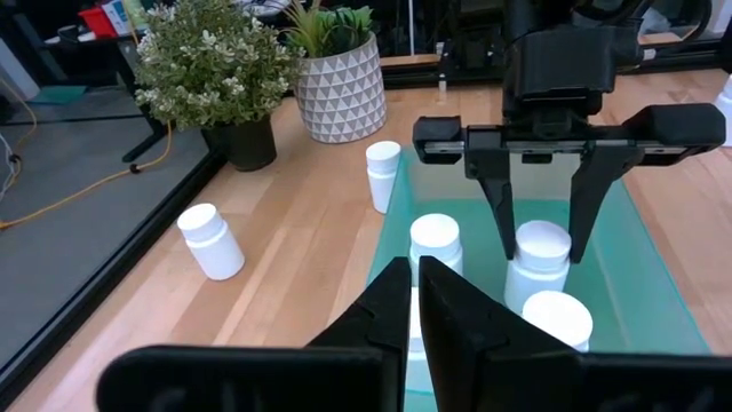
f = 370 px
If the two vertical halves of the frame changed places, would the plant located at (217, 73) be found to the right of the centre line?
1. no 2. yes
2. yes
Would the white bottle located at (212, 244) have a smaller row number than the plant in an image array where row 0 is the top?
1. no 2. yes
1. no
